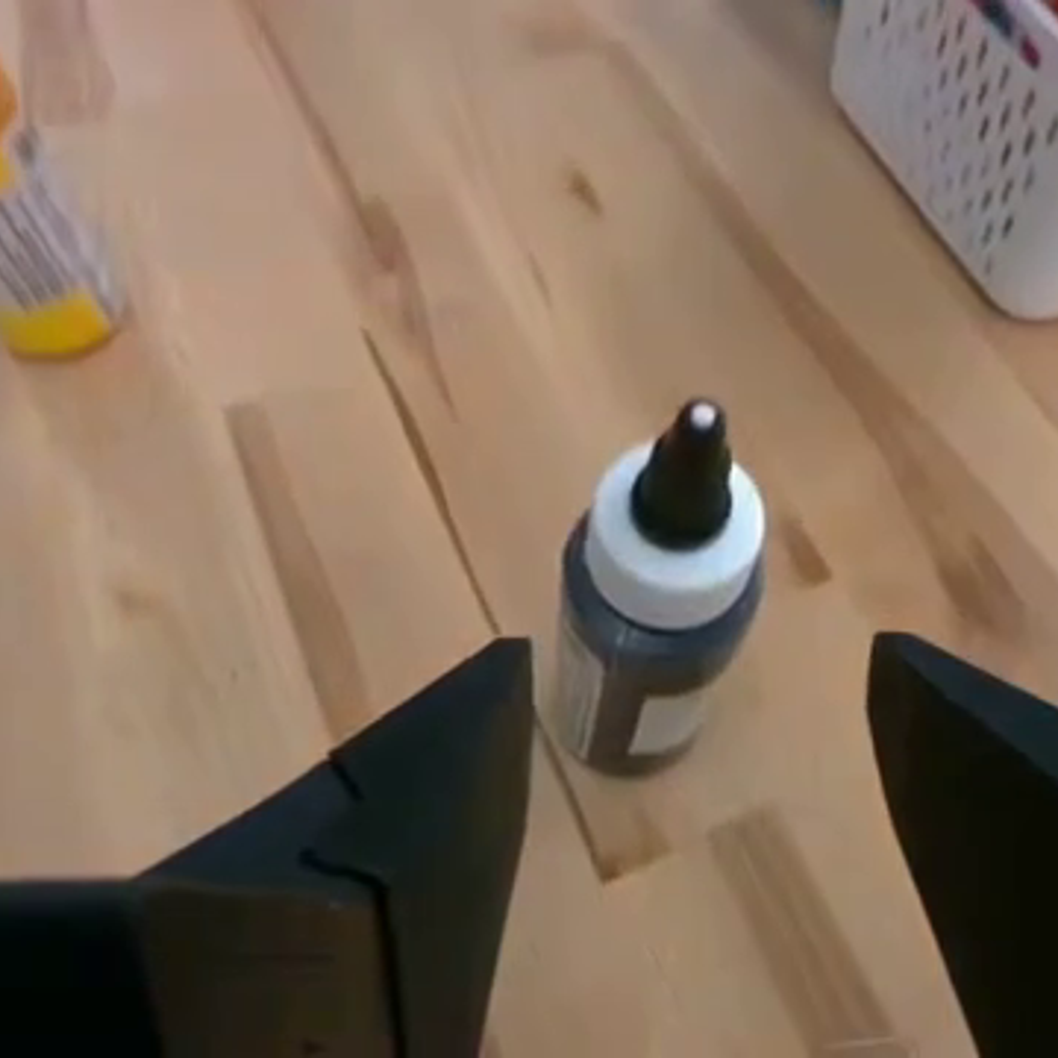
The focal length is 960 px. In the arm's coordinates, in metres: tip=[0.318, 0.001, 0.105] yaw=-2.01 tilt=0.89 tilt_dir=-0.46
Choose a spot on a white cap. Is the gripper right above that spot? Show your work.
White cap: at (662, 601)
Spot straight below the gripper: (664, 883)
Gap right in the picture ≈ -0.005 m
Gap up in the picture ≈ 0.025 m
Picture right, in the arm's axes = (cos(yaw), sin(yaw)) = (cos(-2.01), sin(-2.01)) = (-0.425, -0.905)
Picture up, in the arm's axes = (-sin(yaw), cos(yaw)) = (0.905, -0.425)
Move = gap right * picture right + gap up * picture up = -0.005 * (-0.425, -0.905) + 0.025 * (0.905, -0.425) = (0.025, -0.006) m
Target = tip + move = (0.318, 0.001) + (0.025, -0.006) = (0.343, -0.005) m
Length of the move = sqrt(0.025^2 + (-0.006)^2) = 0.026 m
Lined up (within 0.02 m)? 0.026 >= 0.02, so no
